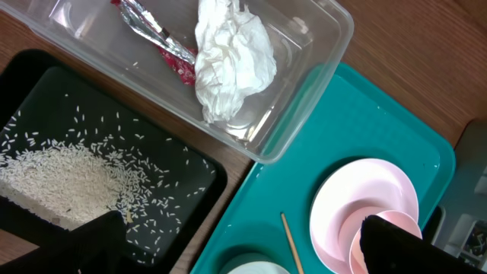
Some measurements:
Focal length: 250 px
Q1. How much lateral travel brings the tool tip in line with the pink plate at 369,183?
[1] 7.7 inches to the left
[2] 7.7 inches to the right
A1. 2

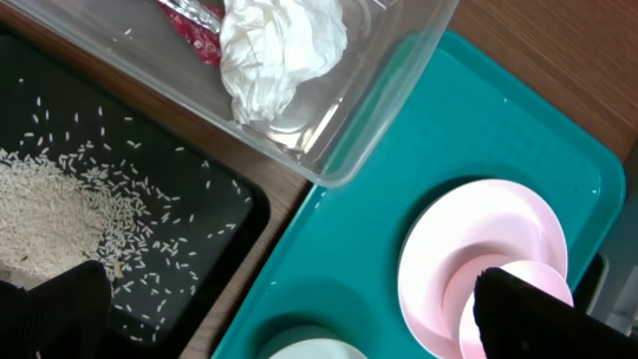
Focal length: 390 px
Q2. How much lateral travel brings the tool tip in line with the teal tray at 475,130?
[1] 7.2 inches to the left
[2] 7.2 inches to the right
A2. 2

